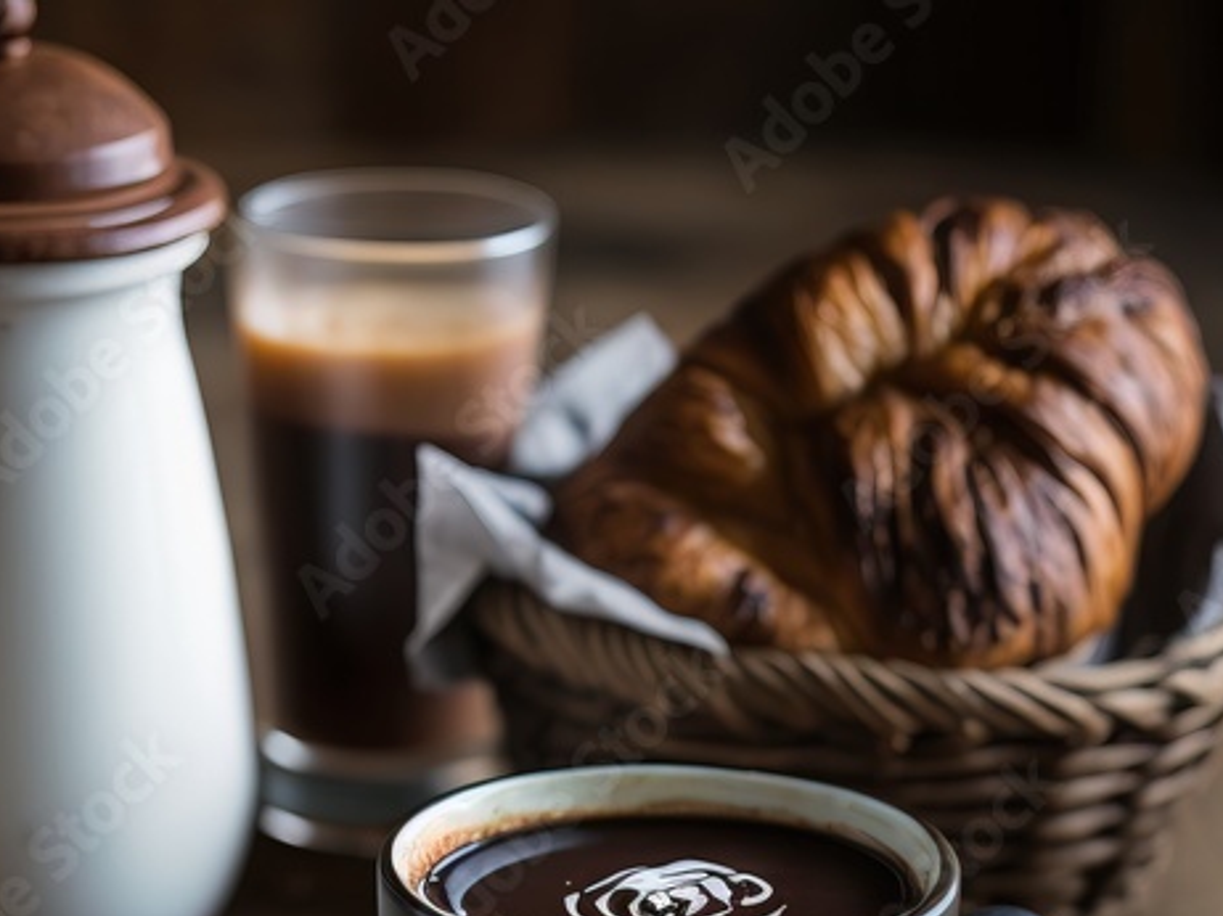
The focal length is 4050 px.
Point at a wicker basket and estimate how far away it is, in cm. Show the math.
Location: (917, 734)
Endpoints: (496, 687), (1219, 750)
Size in pixels = √((1219 - 496)² + (750 - 687)²) = 726 px
Physical size ≈ 15.7 cm
Distance = focal length × physical size / size in pixels = 4050 × 15.7 / 726 = 87.6 cm
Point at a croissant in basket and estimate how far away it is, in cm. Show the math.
Location: (909, 443)
Endpoints: (570, 549), (1200, 348)
Size in pixels = √((1200 - 570)² + (549 - 348)²) = 661 px
Physical size ≈ 14.8 cm
Distance = focal length × physical size / size in pixels = 4050 × 14.8 / 661 = 90.7 cm
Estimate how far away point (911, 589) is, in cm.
88.0
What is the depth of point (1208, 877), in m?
0.979
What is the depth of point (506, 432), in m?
0.987
